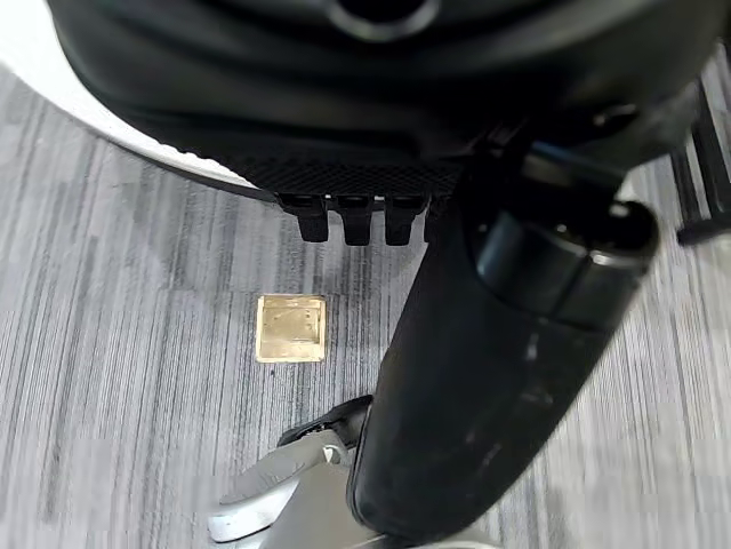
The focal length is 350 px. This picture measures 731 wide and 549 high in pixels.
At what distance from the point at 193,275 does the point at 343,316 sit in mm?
264

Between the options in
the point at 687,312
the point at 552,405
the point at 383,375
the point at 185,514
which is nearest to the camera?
the point at 552,405

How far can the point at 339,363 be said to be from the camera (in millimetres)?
586

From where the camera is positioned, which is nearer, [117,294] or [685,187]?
[117,294]

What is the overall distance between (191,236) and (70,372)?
0.924ft

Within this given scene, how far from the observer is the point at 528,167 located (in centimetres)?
4.9

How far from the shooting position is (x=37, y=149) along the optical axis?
1.997ft

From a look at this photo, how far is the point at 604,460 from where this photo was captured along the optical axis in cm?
60.6

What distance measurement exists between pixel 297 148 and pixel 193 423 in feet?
2.011

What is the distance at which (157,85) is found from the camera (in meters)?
0.050

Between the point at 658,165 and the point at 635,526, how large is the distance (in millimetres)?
709

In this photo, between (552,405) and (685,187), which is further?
(685,187)

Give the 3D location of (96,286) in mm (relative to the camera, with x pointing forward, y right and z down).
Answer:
(573, -477, -4)

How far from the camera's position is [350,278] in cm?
61.6

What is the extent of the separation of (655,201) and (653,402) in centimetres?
40.6

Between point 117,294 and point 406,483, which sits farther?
point 117,294

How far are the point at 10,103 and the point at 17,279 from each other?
0.346 meters

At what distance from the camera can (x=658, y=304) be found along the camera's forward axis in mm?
679

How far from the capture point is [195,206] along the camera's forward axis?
0.615 m

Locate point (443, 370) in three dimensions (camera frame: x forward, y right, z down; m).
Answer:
(0.055, 0.009, 0.013)

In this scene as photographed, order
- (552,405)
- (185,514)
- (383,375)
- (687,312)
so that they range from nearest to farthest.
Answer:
(552,405) < (383,375) < (185,514) < (687,312)

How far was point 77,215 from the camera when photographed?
59.3cm

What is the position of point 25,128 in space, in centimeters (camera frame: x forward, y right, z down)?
(61.4, -65.2, -29.1)
